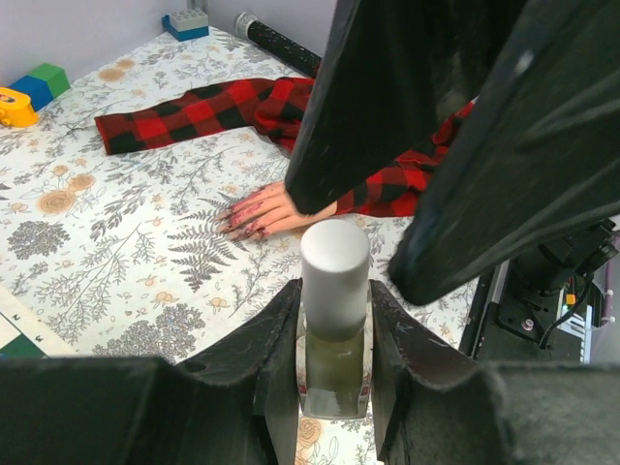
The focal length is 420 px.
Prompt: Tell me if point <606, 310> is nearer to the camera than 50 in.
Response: yes

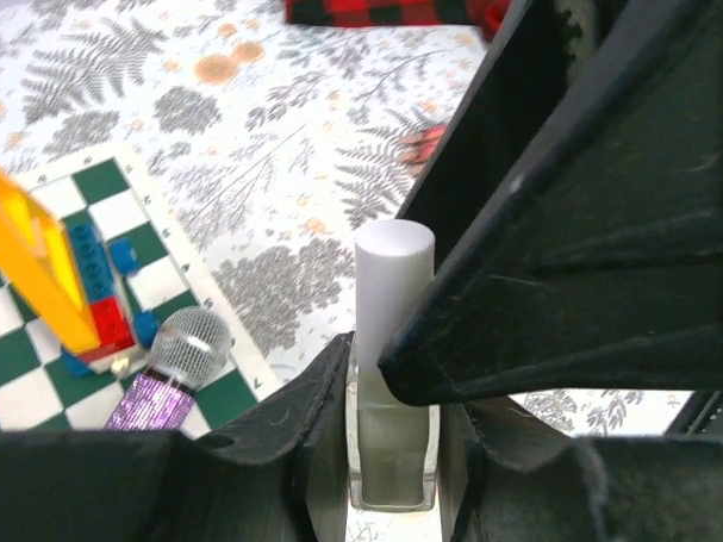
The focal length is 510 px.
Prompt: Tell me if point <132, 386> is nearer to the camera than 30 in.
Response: yes

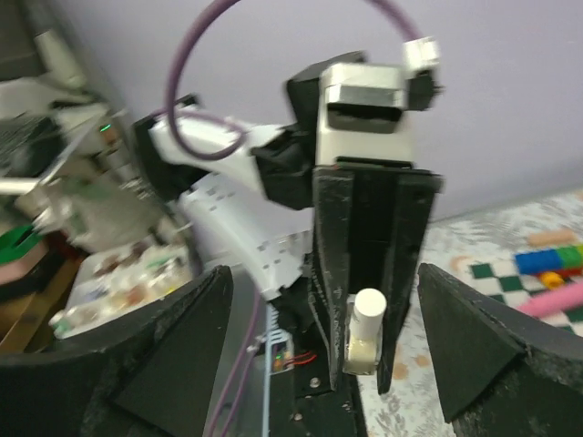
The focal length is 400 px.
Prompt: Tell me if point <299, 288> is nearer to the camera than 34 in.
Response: yes

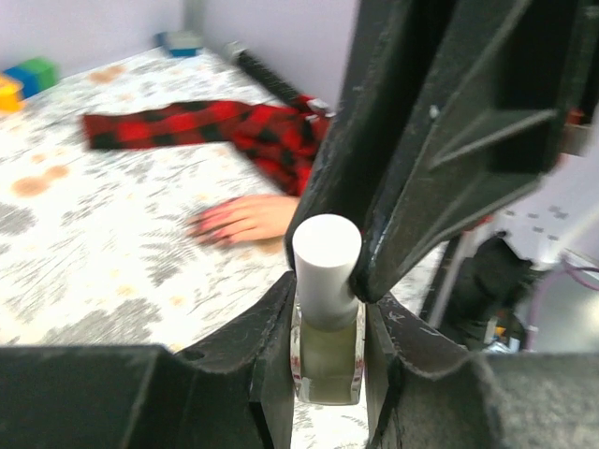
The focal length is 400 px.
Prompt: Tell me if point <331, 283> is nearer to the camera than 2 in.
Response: no

